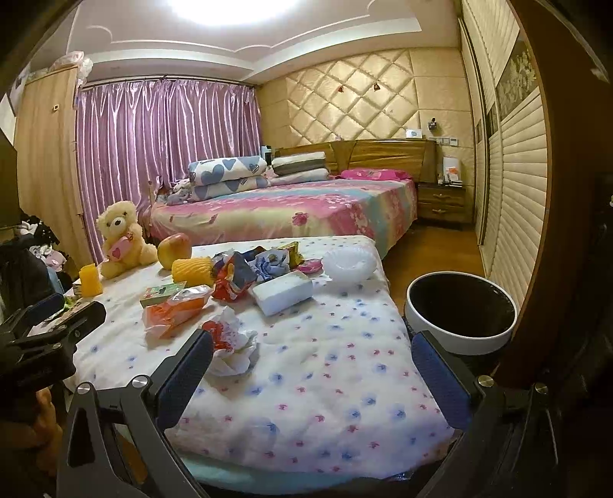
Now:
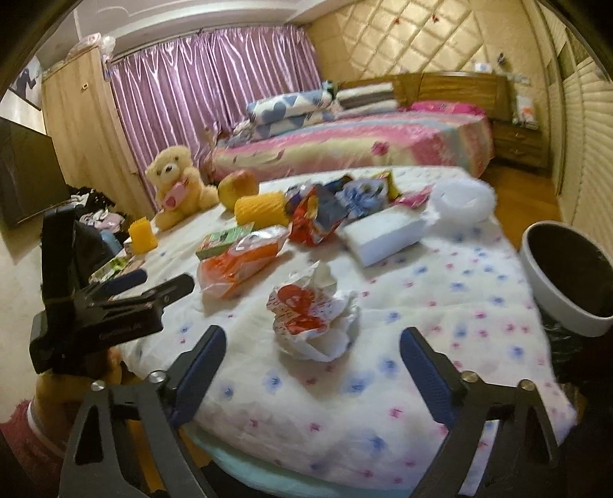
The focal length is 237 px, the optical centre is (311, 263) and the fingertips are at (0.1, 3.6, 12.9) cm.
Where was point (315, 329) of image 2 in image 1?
[224, 349]
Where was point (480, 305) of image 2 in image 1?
[351, 339]
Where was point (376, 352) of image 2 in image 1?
[269, 370]
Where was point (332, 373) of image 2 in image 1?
[238, 384]
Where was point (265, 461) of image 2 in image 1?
[197, 453]
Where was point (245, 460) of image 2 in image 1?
[182, 456]
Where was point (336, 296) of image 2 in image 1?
[240, 332]
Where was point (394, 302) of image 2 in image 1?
[285, 339]
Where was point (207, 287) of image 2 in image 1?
[150, 327]
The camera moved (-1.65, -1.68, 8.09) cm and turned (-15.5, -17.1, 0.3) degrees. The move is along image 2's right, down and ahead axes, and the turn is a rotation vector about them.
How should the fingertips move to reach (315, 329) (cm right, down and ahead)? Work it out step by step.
Same point in image 1: (224, 349)
Lens distortion: too large to triangulate
Estimated depth ≈ 12.9 cm
Right of the camera = (x - centre x) * depth / focal length = (315 - 311) * 12.9 / 237 = 0.2 cm
Down from the camera = (y - centre y) * depth / focal length = (329 - 263) * 12.9 / 237 = 3.6 cm
From the fingertips = (right, down, depth) - fingertips = (0.2, 3.6, 12.9) - (0.1, 3.6, 12.9) = (0.1, 0.0, 0.0) cm
Is that point where the fingertips would close? yes
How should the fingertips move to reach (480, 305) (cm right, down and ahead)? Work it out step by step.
Same point in image 1: (351, 339)
Lens distortion: too large to triangulate
Estimated depth ≈ 14.5 cm
Right of the camera ≈ 12.9 cm
Down from the camera ≈ 3.2 cm
From the fingertips = (right, down, depth) - fingertips = (12.9, 3.2, 14.5) - (0.1, 3.6, 12.9) = (12.8, -0.4, 1.6) cm
Is that point where the fingertips would close? no
